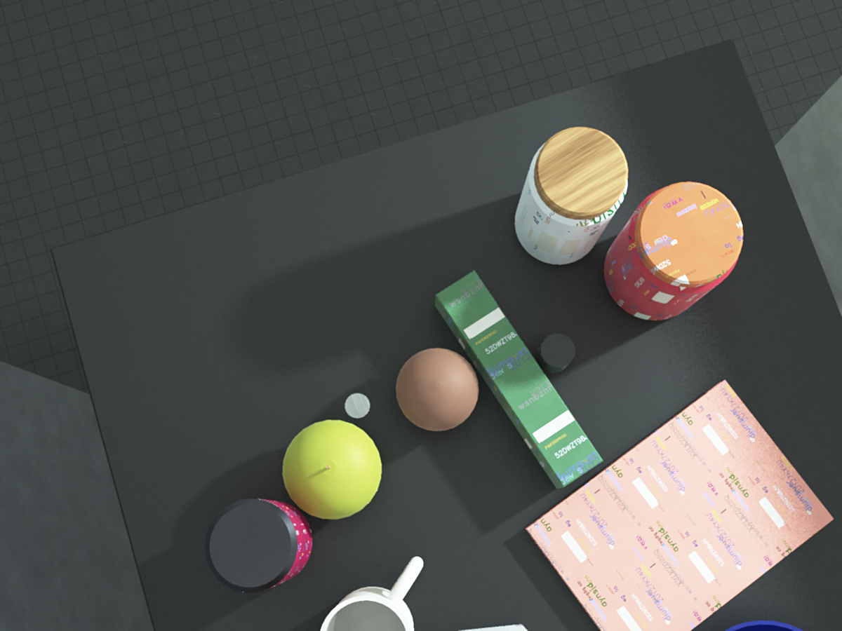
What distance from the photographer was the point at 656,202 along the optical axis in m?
0.828

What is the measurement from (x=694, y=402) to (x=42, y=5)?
150.7 centimetres

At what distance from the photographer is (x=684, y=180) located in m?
0.977

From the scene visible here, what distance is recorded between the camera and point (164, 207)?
1.922m

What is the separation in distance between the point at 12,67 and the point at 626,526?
1.497 m

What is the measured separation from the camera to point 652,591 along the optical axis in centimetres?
90.3

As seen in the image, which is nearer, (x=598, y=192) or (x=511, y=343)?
(x=598, y=192)

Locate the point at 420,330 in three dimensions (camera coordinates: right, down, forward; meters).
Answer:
(0.000, 0.013, 0.954)

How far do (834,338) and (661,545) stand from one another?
0.231 meters

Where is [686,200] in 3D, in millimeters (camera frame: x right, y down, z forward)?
(195, -84, 828)

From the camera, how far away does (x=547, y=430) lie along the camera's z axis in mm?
892

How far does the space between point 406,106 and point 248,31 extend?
30.9 centimetres

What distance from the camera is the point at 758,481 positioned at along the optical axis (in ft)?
3.011

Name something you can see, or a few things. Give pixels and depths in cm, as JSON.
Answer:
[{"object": "box", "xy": [516, 381], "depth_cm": 89.9}, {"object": "cylinder", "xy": [555, 353], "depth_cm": 91.4}]

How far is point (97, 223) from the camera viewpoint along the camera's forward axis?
191.7cm

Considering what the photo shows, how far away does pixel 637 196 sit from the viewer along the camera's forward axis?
0.975 meters

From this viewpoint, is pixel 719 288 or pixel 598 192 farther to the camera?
pixel 719 288

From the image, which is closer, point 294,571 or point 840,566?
point 294,571
